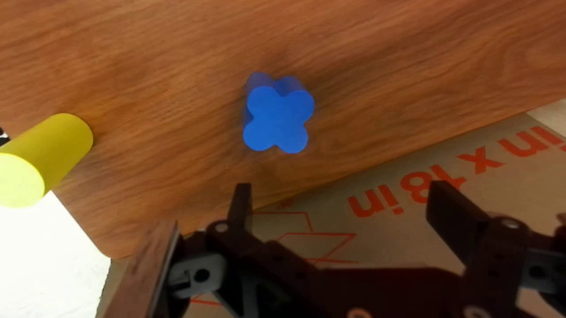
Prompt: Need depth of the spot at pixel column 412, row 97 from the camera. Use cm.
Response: Roughly 22.0 centimetres.

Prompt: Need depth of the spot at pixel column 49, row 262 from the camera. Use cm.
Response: Roughly 59.5 centimetres.

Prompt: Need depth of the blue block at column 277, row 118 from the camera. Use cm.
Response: Roughly 18.1 centimetres.

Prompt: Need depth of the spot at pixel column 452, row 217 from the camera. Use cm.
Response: Roughly 13.8 centimetres.

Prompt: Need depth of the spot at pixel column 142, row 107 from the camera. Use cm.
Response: Roughly 20.8 centimetres.

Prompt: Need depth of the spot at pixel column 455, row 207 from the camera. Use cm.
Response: Roughly 13.6 centimetres.

